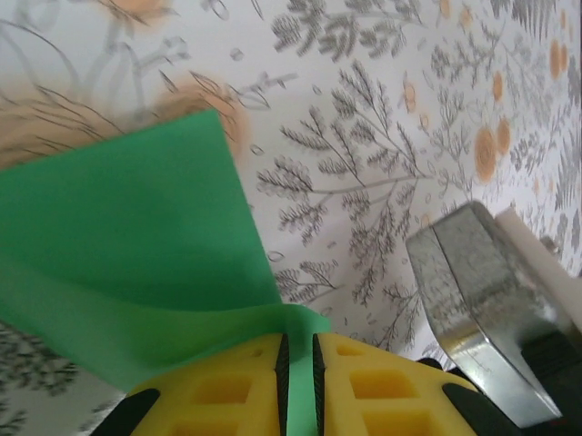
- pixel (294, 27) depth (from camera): 12.5 cm
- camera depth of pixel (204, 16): 10.2 cm
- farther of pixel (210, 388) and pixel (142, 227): Pixel (142, 227)
